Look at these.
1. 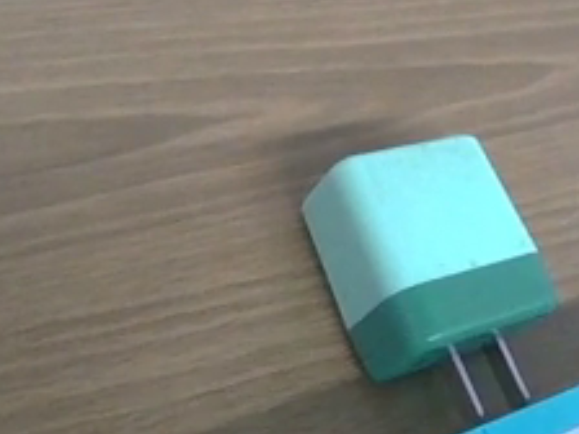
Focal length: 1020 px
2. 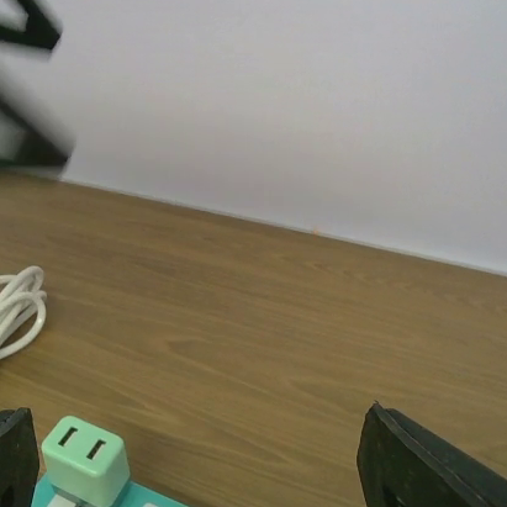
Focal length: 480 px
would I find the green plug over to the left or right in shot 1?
right
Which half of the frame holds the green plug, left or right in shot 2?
left
